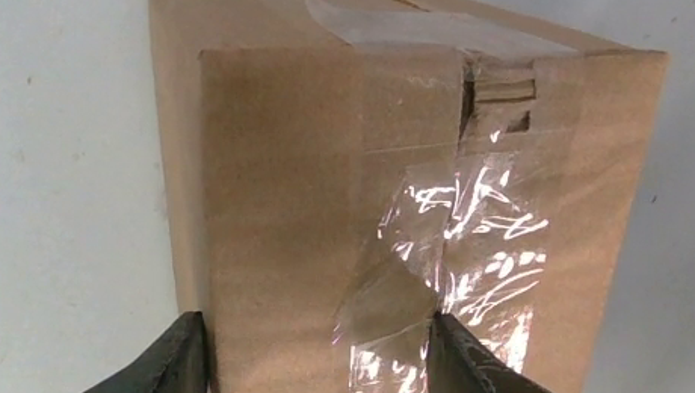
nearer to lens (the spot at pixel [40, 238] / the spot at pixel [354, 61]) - The spot at pixel [354, 61]
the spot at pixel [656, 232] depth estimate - 0.355 m
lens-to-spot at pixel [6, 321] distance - 0.228 m
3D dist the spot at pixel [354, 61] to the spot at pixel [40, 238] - 0.159 m
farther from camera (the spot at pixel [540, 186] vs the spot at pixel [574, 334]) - The spot at pixel [574, 334]
